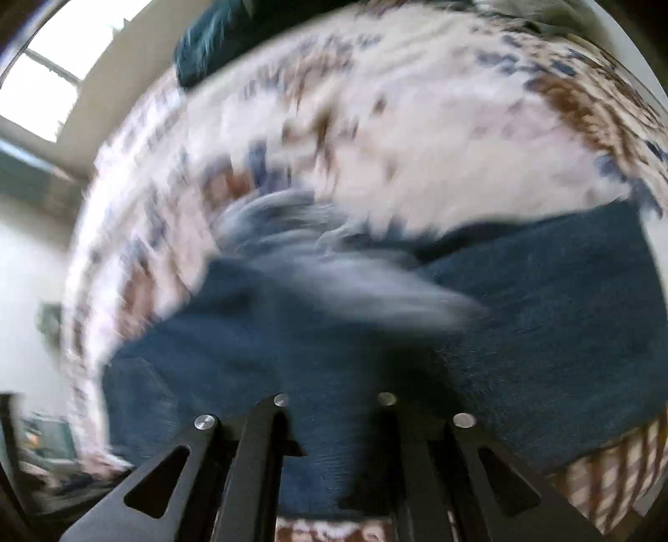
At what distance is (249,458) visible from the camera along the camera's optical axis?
0.202 ft

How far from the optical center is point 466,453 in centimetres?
6.2

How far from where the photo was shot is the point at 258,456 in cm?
6.3

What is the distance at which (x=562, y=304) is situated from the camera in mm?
118

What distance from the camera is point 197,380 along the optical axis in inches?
7.05

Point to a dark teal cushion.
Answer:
(209,42)

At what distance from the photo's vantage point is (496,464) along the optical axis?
56mm

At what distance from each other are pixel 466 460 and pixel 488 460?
0.011m

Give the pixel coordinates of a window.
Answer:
(42,92)

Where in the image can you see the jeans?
(543, 313)

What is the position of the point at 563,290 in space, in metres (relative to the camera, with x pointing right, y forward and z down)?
(0.142, 0.119, 0.007)

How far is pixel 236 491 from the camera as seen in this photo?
4.7 centimetres

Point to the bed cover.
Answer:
[418,125]

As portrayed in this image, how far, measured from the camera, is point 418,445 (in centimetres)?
6.9

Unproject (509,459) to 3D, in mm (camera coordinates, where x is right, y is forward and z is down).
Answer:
(54, 54, 57)
